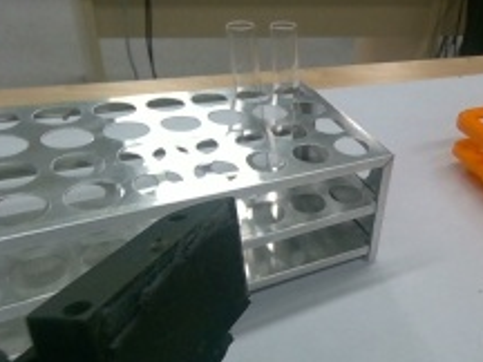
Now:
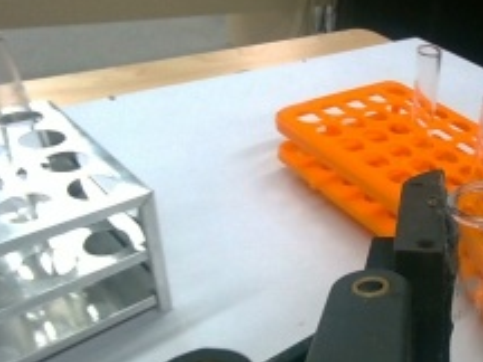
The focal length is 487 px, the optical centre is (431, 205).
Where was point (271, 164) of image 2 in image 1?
[445, 158]
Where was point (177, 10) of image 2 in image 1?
[321, 30]
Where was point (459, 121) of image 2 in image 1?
out of view
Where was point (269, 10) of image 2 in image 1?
[399, 35]
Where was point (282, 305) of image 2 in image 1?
[463, 274]
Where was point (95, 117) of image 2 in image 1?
hidden
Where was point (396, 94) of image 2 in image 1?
out of view
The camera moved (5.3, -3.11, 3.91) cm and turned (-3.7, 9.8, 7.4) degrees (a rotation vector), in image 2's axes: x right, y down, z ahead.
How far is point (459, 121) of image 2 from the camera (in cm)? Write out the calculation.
In image 1: out of view, so can't triangulate
Estimated depth ≈ 37.5 cm
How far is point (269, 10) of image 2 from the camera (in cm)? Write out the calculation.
In image 1: (399, 35)
Lens distortion: small
Corrected for the turn = (399, 35) rotated by (3.7, -9.8, -7.4) degrees = (287, 4)
Disparity in x = 287 − 269 = 18 px
Pixels from centre = 287 − 431 = -144 px
Depth = (focal length × move right − pixels from centre × move ahead) ÷ disparity = (487 × 5.3 − (-144) × 3.91) ÷ 18 = (2581.1 − (-563.04)) ÷ 18 = 3144.14 ÷ 18 = 174.7 cm
